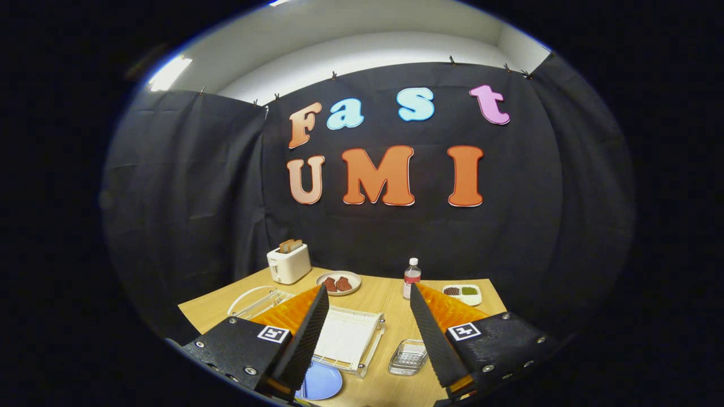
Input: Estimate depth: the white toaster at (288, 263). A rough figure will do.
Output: Close to 27 inches.
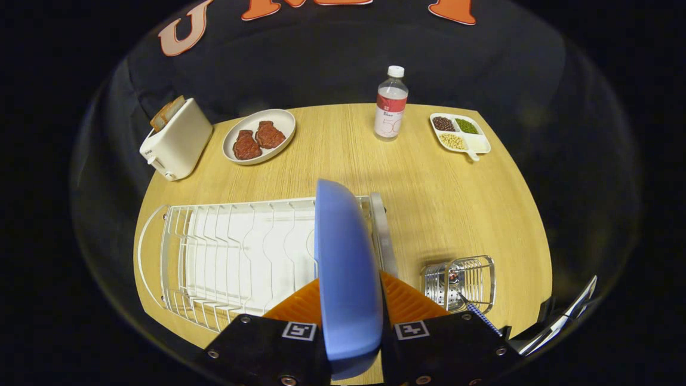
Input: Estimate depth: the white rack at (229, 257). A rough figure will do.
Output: Close to 11 inches.
